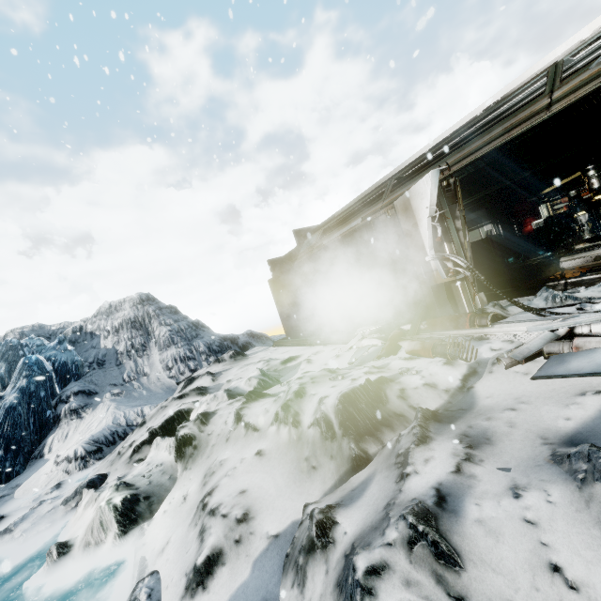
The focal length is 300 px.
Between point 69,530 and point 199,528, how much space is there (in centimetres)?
358

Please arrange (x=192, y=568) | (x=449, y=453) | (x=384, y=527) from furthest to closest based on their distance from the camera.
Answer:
1. (x=192, y=568)
2. (x=449, y=453)
3. (x=384, y=527)

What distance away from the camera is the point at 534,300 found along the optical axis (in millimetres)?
5094

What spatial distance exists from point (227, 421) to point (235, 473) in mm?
1554

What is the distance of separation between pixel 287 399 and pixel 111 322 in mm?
14748

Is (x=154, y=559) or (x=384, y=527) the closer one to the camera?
(x=384, y=527)

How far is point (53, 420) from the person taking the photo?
1078cm

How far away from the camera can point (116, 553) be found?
4305mm

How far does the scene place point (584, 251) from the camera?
9.41 m

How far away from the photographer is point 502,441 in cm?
258

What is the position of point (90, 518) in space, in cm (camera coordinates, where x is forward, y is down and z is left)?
(482, 351, 337)

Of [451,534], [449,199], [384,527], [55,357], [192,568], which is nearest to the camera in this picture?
[451,534]

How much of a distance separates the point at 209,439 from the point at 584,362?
17.6 ft

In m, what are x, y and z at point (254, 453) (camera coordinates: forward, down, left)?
(4.22, 2.14, 0.64)

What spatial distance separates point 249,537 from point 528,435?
9.28 feet

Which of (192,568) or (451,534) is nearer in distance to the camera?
(451,534)

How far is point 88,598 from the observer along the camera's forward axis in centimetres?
387

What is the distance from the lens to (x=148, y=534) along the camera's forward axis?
4.30 metres

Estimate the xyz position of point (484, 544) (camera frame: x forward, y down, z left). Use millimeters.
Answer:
(1748, 1418, -1068)

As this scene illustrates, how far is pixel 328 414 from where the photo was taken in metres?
3.74

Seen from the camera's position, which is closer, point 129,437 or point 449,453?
point 449,453

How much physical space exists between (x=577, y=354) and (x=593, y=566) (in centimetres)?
239

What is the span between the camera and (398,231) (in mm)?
6953
